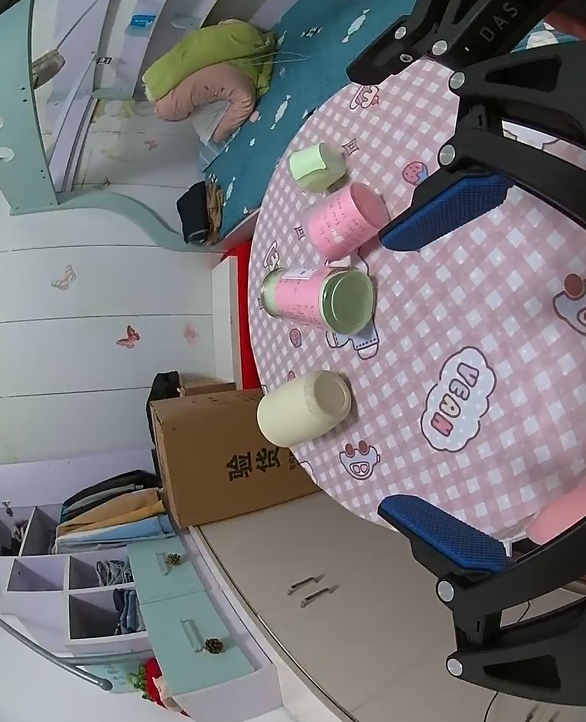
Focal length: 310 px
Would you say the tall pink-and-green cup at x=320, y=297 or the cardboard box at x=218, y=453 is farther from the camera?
The cardboard box.
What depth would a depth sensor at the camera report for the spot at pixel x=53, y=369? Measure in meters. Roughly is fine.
1.26 m.
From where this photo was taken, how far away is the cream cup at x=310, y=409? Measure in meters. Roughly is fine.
0.32 m.
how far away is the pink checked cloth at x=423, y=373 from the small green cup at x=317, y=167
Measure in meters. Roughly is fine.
0.25 m.
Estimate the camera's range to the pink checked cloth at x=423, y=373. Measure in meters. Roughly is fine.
0.27 m.
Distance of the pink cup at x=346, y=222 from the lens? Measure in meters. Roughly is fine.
0.27 m.
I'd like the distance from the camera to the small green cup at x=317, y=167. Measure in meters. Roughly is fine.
0.30 m.
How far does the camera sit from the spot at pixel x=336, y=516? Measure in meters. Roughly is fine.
1.10 m.
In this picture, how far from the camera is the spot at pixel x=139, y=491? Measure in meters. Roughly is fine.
1.18 m.
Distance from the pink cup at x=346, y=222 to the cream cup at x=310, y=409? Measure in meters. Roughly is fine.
0.19 m.
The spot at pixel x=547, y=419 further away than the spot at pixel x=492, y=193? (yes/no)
Yes.
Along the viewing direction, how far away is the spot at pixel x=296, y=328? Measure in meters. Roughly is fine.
0.44 m.
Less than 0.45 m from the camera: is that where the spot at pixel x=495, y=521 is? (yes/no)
Yes.
